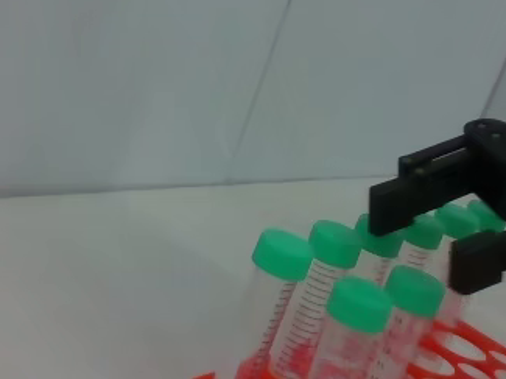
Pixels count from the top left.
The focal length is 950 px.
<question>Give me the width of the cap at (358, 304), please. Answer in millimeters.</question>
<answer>Approx. 20 mm.</answer>
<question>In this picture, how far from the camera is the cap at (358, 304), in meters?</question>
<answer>Approx. 0.321 m.</answer>
